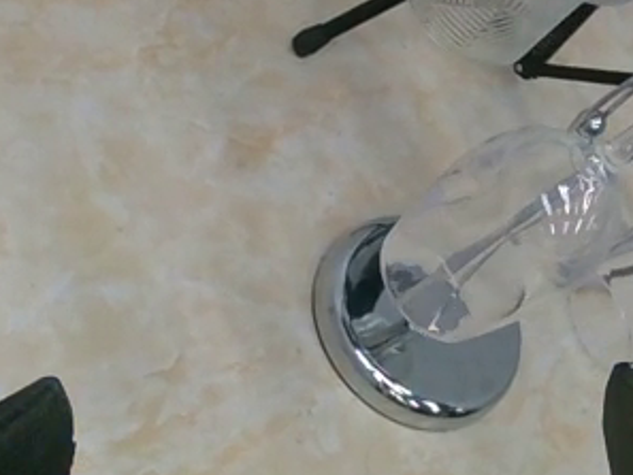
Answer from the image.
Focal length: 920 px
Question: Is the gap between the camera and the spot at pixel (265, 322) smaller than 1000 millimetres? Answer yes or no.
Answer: Yes

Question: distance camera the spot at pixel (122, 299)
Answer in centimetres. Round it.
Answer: 53 centimetres

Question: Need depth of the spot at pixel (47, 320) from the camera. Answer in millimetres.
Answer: 502 millimetres

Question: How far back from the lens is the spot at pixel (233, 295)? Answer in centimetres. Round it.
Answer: 56 centimetres

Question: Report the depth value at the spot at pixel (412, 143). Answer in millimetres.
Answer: 689 millimetres

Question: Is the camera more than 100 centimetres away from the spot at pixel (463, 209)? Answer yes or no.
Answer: No

